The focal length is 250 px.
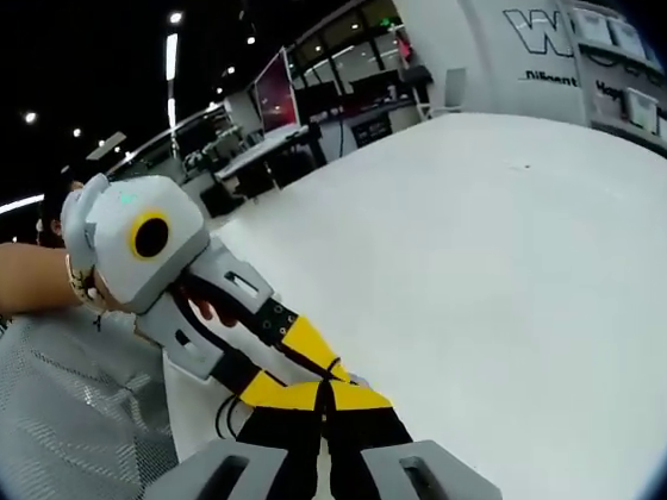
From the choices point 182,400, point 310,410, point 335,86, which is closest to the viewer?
point 310,410

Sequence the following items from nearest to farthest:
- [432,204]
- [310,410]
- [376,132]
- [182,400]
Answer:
1. [310,410]
2. [182,400]
3. [432,204]
4. [376,132]

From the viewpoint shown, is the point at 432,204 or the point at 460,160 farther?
the point at 460,160

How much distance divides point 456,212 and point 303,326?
236mm

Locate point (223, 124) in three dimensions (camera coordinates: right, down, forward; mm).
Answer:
(-1872, -2180, 3653)

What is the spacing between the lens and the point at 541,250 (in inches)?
7.15

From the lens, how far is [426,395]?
0.429 ft

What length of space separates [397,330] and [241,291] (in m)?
0.12

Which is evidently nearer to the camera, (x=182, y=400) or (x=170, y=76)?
(x=182, y=400)

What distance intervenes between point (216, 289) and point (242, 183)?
120.66 inches

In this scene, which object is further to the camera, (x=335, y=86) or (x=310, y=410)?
(x=335, y=86)

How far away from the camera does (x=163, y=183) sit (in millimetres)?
109

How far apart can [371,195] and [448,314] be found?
0.26 m

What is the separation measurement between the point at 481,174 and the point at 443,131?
0.39m

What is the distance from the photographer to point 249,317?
0.466 ft

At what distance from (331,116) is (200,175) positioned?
1.82 metres

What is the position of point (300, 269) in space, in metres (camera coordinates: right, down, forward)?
(-0.038, 0.023, 0.289)

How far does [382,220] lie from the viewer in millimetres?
319

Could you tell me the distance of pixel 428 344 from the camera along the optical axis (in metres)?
0.16

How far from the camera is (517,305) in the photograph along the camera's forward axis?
154 millimetres

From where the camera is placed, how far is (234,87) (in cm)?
348.7

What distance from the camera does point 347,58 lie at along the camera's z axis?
2.64 metres

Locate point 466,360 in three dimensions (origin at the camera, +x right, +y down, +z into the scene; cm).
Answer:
(8.9, 7.2, 13.9)
